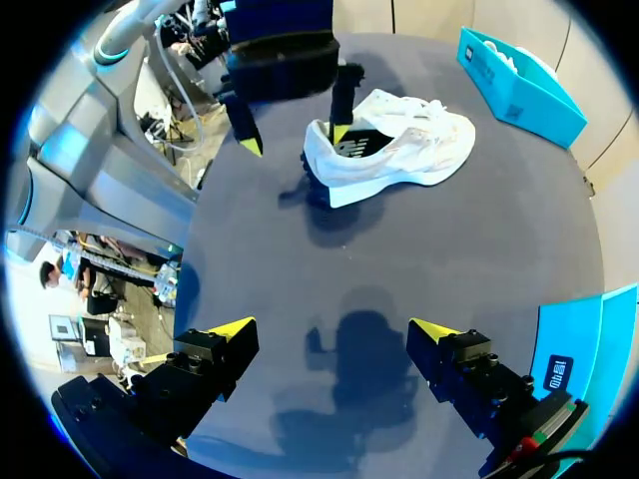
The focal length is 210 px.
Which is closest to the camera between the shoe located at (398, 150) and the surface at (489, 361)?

the surface at (489, 361)

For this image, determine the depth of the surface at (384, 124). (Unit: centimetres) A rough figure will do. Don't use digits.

twenty-five centimetres

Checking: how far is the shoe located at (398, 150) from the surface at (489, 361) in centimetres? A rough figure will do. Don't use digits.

twenty-three centimetres

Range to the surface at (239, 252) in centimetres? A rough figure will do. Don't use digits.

thirty-one centimetres

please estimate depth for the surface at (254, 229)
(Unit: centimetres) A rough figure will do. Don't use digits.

thirty-two centimetres

